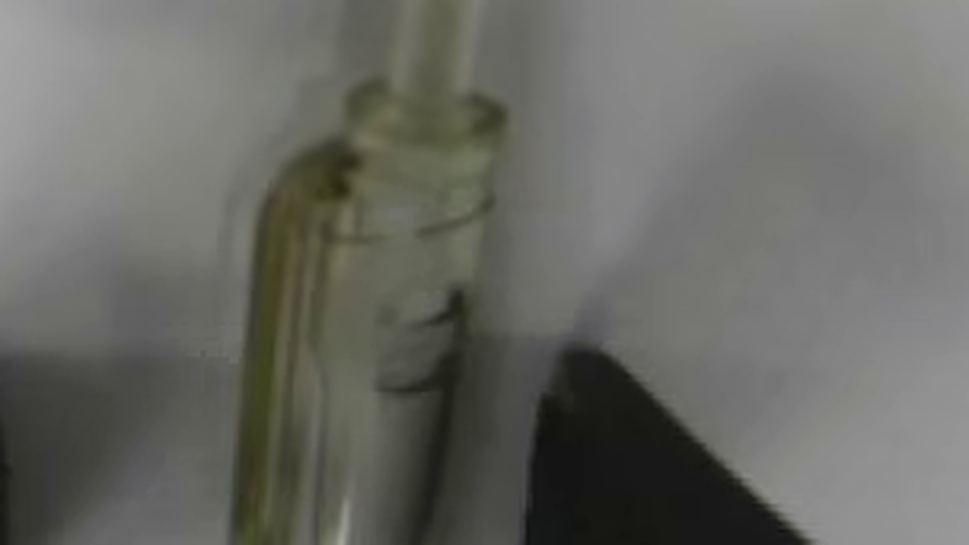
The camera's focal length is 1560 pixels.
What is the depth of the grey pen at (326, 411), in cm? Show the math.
Real span: about 1.4 cm
Edges: (243, 397), (444, 432)
Apparent span = sqrt((444 - 243)^2 + (432 - 397)^2) = 204 px
Distance from the camera = focal length * real span / apparent span = 1560 * 1.4 / 204 = 10.7 cm
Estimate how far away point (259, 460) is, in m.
0.112
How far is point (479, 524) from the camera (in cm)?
12.0
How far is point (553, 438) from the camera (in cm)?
11.0
